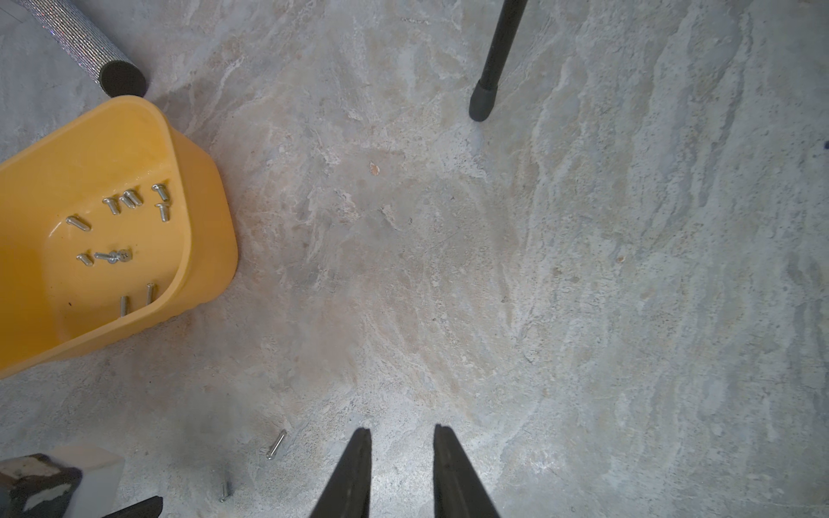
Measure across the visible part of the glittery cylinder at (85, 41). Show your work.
Actual span ~ 3.7 cm
Edges: (71, 56), (98, 29)
Apparent span = sqrt((98 - 71)**2 + (56 - 29)**2) = 38 px
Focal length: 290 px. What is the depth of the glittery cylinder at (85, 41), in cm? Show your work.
Distance from the camera = focal length * actual span / apparent span = 290 * 3.7 / 38 = 28.2 cm
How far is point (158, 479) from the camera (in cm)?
27.6
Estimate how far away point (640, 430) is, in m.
0.204
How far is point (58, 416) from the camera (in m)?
0.307
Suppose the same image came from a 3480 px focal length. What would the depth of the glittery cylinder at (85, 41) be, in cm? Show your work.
Distance from the camera = focal length * actual span / apparent span = 3480 * 3.7 / 38 = 338.8 cm
